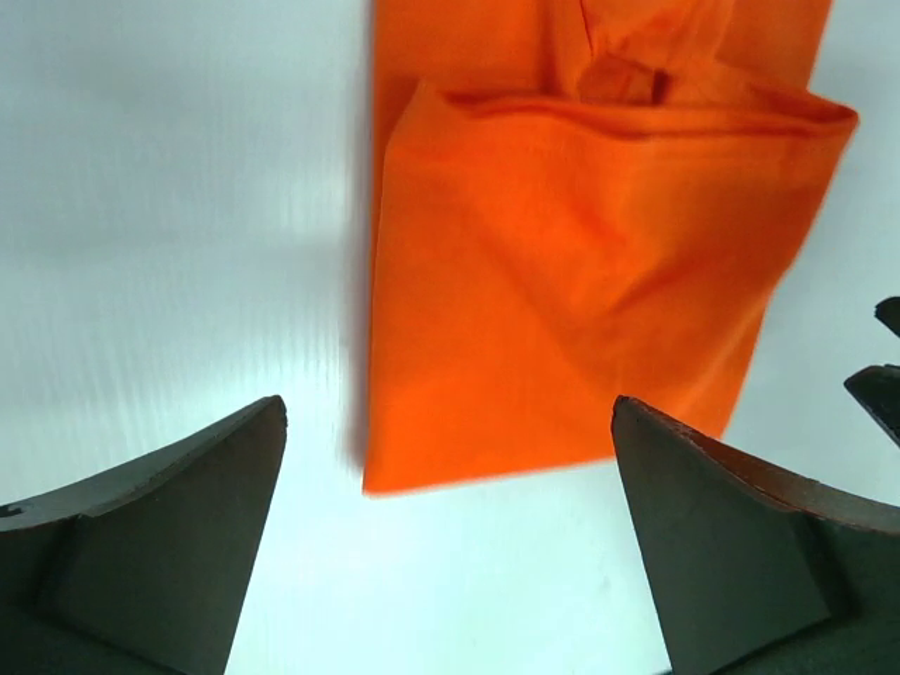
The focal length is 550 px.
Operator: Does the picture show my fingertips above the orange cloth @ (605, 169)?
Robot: no
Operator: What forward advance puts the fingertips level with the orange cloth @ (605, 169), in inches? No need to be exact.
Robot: 5 inches
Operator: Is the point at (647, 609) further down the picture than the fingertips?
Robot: yes
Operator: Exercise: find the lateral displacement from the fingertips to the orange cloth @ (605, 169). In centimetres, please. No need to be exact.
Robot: 7 centimetres to the right
